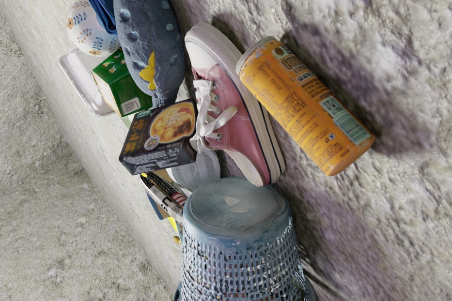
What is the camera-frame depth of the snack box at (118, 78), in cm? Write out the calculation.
Edge pixels: (105, 58), (139, 112)
True size across the view: about 12.0 cm
Apparent size = sqrt((139 - 105)^2 + (112 - 58)^2) = 64 px
Focal length: about 440 px
Distance from the camera = focal length * true size / apparent size = 440 * 12.0 / 64 = 82.5 cm
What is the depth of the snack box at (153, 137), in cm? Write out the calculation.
Edge pixels: (119, 154), (196, 154)
True size across the view: about 12.0 cm
Apparent size = 196 - 119 = 77 px
Distance from the camera = focal length * true size / apparent size = 440 * 12.0 / 77 = 68.6 cm
